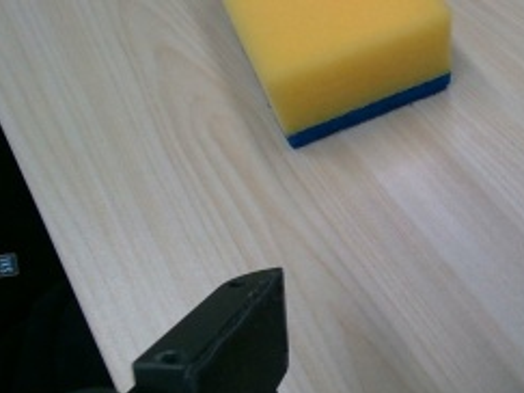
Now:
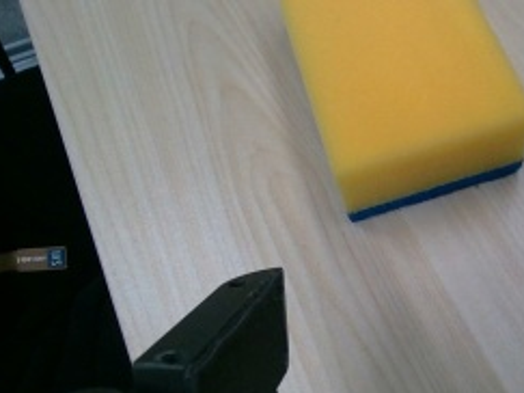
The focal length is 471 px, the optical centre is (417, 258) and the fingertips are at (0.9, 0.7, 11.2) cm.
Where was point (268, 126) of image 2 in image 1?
[204, 78]
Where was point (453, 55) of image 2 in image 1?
out of view
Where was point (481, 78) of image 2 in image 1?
out of view
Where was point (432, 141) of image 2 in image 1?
[357, 46]
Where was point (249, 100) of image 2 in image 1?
[183, 58]
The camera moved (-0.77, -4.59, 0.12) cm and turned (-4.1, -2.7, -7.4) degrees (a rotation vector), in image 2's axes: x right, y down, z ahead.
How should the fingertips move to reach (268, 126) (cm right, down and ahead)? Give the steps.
Same point in image 1: (204, 78)
Lens distortion: small
With the camera's turn undone = (204, 78) rotated by (4.1, 2.7, 7.4) degrees = (251, 17)
Disparity in y = 17 − 126 = -109 px
Pixels from centre = 17 − 258 = -241 px
Depth = (focal length × move down − pixels from centre × move ahead) / disparity = (471 × (-4.59) − (-241) × 0.12) / (-109) = (-2161.89 − (-28.92)) / (-109) = -2132.97 / (-109) = 19.6 cm
Right of the camera = (x − centre x) × depth / focal length = (268 − 417) × 19.6 / 471 = -6.2 cm
Down from the camera = (y − centre y) × depth / focal length = (126 − 258) × 19.6 / 471 = -5.5 cm
From the fingertips = (right, down, depth) − fingertips = (-6.2, -5.5, 19.6) − (0.9, 0.7, 11.2) = (-7.1, -6.2, 8.4) cm
Is that point where the fingertips would close? no
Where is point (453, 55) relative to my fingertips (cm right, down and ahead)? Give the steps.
Same point in image 1: out of view, so can't triangulate
Depth by eye ≈ 16.1 cm
Right of the camera = (x − centre x) × depth / focal length = (453 − 417) × 16.1 / 471 = 1.2 cm
Down from the camera = (y − centre y) × depth / focal length = (55 − 258) × 16.1 / 471 = -6.9 cm
From the fingertips = (right, down, depth) − fingertips = (1.2, -6.9, 16.1) − (0.9, 0.7, 11.2) = (0.3, -7.6, 4.9) cm
Is that point where the fingertips would close? no
